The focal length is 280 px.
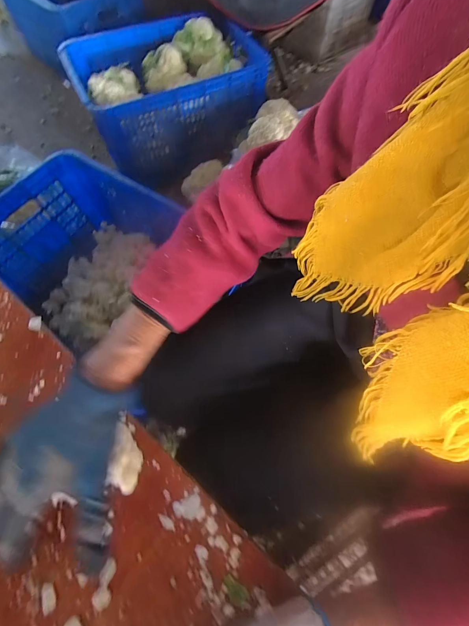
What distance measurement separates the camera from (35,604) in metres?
0.287

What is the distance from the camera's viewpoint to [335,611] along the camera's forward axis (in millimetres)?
257

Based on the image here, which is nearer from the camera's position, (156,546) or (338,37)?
(156,546)

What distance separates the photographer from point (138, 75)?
33.20 inches

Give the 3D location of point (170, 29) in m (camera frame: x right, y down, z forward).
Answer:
(-0.187, -0.843, 0.741)

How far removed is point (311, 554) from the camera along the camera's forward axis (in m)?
0.562

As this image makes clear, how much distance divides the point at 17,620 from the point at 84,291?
1.717 ft

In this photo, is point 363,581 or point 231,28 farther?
point 231,28

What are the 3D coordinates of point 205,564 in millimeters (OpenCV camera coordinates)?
(-26, 229, 294)

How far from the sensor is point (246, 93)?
0.751m

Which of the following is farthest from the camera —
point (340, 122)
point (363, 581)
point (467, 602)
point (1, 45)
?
point (1, 45)

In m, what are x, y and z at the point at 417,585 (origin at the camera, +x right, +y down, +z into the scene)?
(0.155, 0.225, 0.263)

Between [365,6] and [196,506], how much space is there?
1.623 m

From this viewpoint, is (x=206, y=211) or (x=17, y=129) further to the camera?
(x=17, y=129)

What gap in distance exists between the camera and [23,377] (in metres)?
0.347

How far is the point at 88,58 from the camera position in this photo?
748mm

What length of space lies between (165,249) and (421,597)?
0.380m

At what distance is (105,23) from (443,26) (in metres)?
1.266

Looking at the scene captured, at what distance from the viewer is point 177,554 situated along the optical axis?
297 millimetres

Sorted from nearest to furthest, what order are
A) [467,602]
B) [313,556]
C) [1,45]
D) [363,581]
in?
[467,602] → [363,581] → [313,556] → [1,45]

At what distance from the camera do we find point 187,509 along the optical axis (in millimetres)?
306

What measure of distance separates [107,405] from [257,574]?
21.3cm

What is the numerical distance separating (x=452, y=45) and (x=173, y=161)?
0.867 m
